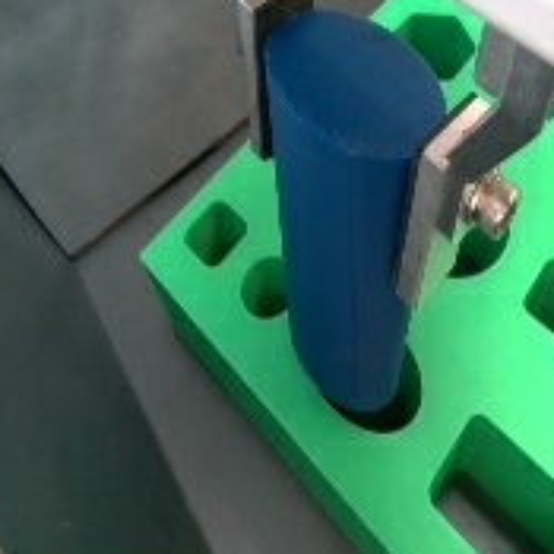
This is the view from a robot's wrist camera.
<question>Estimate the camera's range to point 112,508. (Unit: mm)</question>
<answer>193 millimetres</answer>
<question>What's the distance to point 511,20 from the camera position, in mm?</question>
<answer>72 millimetres</answer>
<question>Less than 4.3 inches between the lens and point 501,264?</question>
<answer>no</answer>
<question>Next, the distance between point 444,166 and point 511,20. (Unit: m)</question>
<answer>0.038 metres</answer>
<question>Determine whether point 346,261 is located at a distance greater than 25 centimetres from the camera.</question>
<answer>no</answer>
